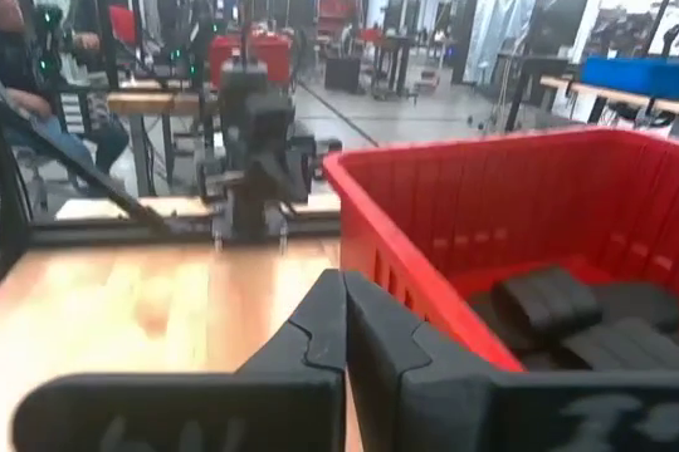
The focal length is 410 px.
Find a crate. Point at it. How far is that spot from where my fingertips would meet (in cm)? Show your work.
Where the fingertips would meet: pixel (347, 295), depth ≈ 10.9 cm
Crate: pixel (655, 77), depth ≈ 334.6 cm
Forward = object depth − fingertip depth = 334.6 − 10.9 = 323.7 cm
Right of the fingertips ≈ 288.1 cm
Down from the fingertips ≈ -125.2 cm
Distance = √(forward² + right² + down²) = √(323.7² + 288.1² + (-125.2)²) = 451.1 cm
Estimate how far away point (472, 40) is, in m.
5.354
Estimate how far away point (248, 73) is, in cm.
50.7
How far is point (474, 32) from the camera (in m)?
5.299
